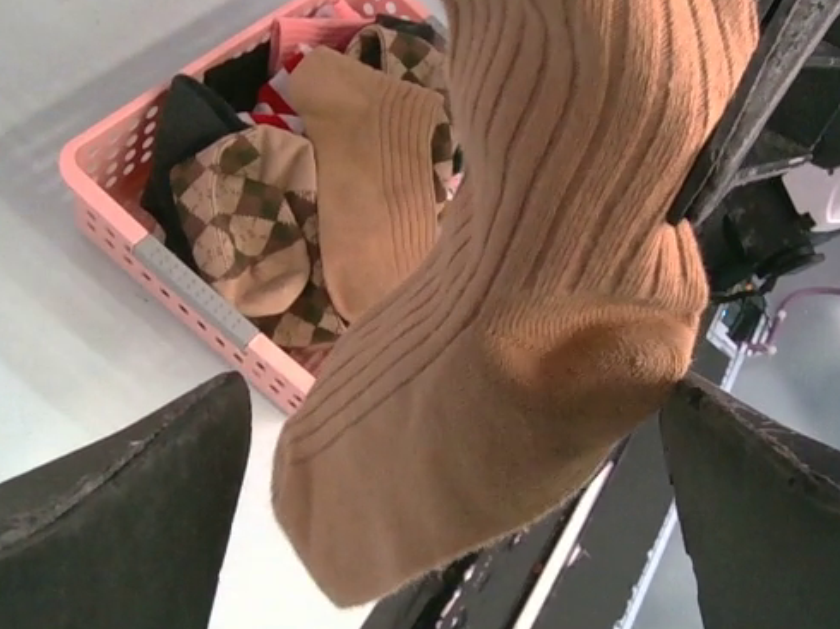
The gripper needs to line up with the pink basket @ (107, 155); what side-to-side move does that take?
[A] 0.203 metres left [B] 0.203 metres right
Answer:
A
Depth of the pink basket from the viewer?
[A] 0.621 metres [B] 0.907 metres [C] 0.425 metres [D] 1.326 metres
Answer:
C
